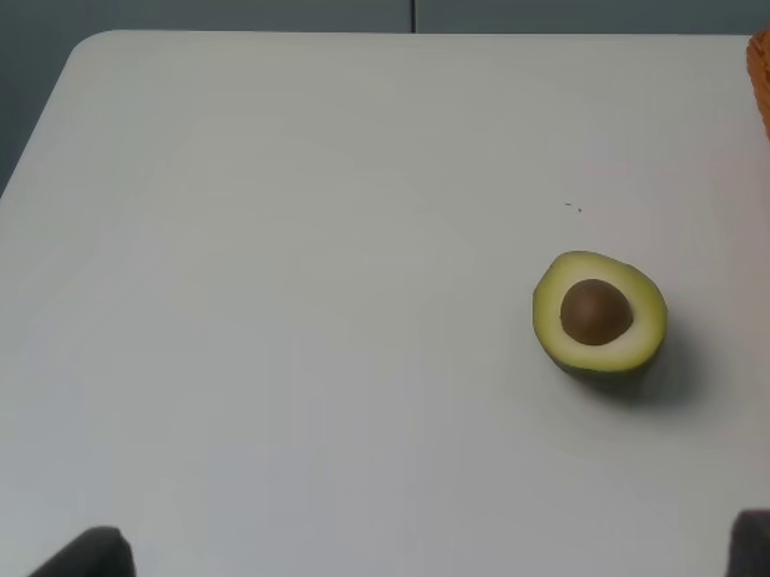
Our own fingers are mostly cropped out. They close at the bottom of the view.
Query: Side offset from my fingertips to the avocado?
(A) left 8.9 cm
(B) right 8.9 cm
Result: (B) right 8.9 cm
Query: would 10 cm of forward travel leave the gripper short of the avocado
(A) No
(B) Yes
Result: (B) Yes
